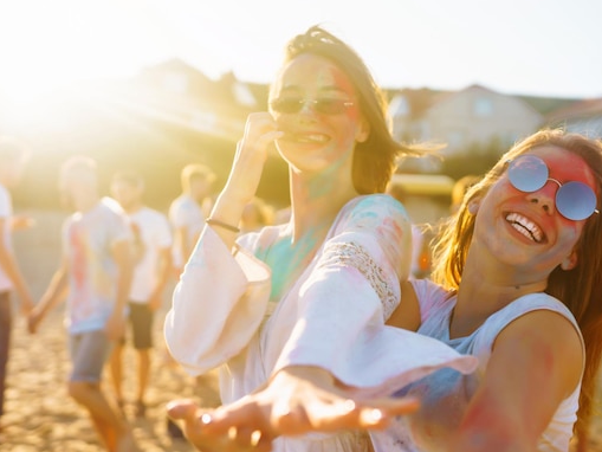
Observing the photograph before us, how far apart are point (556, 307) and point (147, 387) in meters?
6.04

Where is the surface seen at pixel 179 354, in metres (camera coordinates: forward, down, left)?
(1.76, 0.34, 0.32)

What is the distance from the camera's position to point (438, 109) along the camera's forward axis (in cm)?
4310

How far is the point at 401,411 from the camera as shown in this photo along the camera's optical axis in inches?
37.8

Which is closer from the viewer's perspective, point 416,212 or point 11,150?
point 11,150

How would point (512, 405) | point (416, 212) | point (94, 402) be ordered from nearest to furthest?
point (512, 405) → point (94, 402) → point (416, 212)

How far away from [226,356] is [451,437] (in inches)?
23.6

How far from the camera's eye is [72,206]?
16.3 feet

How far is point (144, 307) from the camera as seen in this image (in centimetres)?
626

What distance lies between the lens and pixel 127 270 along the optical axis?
15.6ft

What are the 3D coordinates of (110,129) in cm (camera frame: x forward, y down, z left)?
(2600, -373, 737)

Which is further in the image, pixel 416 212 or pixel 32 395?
pixel 416 212

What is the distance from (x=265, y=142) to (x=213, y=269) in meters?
0.37

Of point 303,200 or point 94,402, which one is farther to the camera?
point 94,402

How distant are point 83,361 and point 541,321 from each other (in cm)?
374

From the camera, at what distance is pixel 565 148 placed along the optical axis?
1.61 m

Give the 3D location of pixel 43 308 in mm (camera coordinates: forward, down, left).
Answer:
(4986, 609, 1911)

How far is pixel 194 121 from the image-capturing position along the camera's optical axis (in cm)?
2919

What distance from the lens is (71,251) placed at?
487 centimetres

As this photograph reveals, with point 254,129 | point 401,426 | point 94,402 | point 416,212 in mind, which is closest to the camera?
point 401,426

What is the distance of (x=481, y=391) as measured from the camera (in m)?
1.24

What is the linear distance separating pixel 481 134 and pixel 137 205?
128 ft

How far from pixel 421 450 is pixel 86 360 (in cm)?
345
